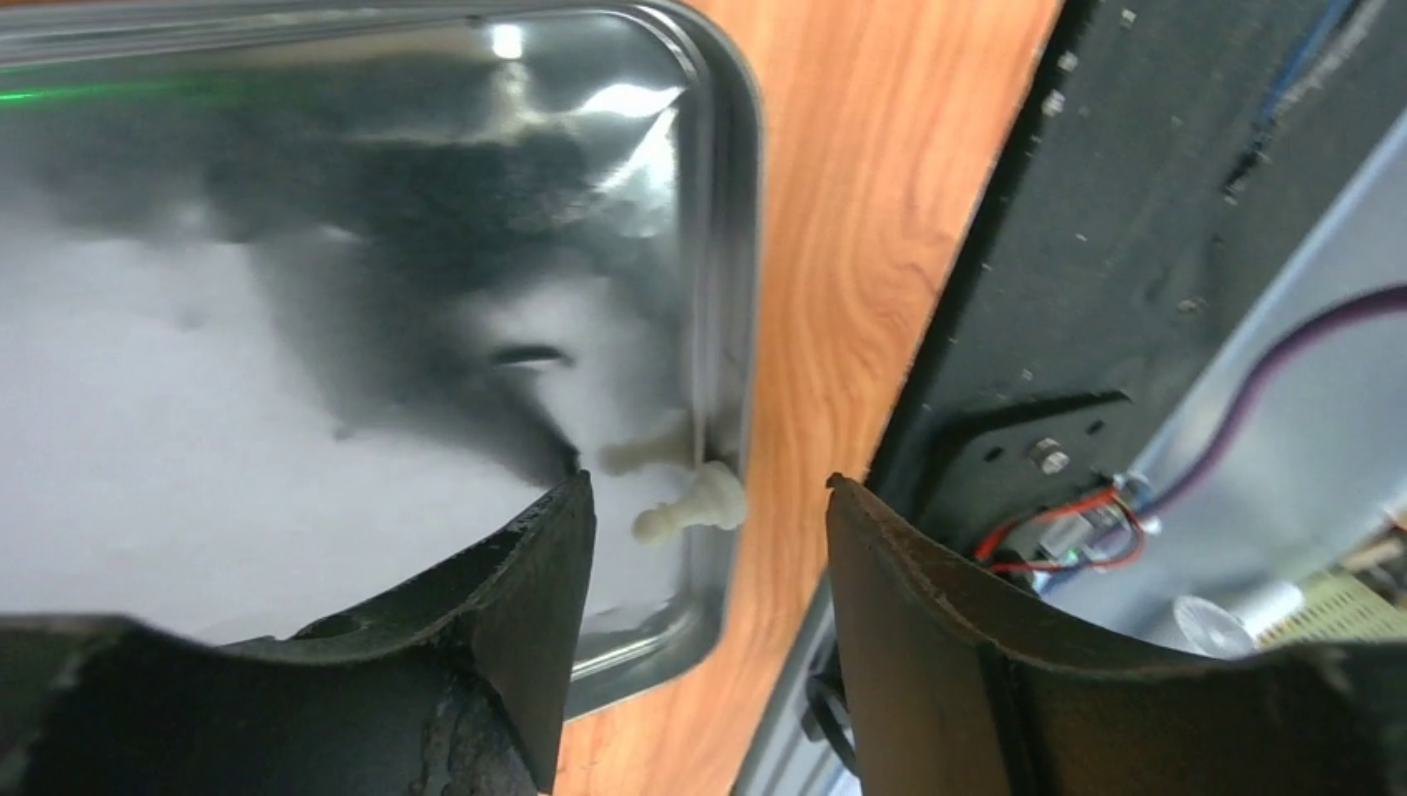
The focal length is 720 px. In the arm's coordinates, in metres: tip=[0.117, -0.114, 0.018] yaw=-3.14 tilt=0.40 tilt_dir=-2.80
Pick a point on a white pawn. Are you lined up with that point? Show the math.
White pawn: at (710, 506)
Where the gripper would land: (686, 443)
Gap right in the image ≈ 0.004 m
Gap up in the image ≈ -0.019 m
Image right, in the arm's axes = (cos(yaw), sin(yaw)) = (cos(-3.14), sin(-3.14)) = (-1.000, -0.002)
Image up, in the arm's axes = (-sin(yaw), cos(yaw)) = (0.002, -1.000)
Move = gap right * image right + gap up * image up = 0.004 * (-1.000, -0.002) + (-0.019) * (0.002, -1.000) = (-0.004, 0.019) m
Target = tip + move = (0.117, -0.114) + (-0.004, 0.019) = (0.113, -0.095) m
Distance to move = sqrt((-0.004)^2 + 0.019^2) = 0.019 m
Lined up (within 0.02 m)? 0.019 < 0.02, so yes
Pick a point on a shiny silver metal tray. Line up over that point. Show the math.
Shiny silver metal tray: at (379, 219)
Where the gripper would land: (686, 443)
Gap right in the image ≈ -0.046 m
Gap up in the image ≈ 0.065 m
Image right, in the arm's axes = (cos(yaw), sin(yaw)) = (cos(-3.14), sin(-3.14)) = (-1.000, -0.002)
Image up, in the arm's axes = (-sin(yaw), cos(yaw)) = (0.002, -1.000)
Move = gap right * image right + gap up * image up = -0.046 * (-1.000, -0.002) + 0.065 * (0.002, -1.000) = (0.046, -0.065) m
Target = tip + move = (0.117, -0.114) + (0.046, -0.065) = (0.163, -0.179) m
Distance to move = sqrt(0.046^2 + (-0.065)^2) = 0.080 m
Lined up before the move (within 0.02 m)? 0.080 >= 0.02, so no
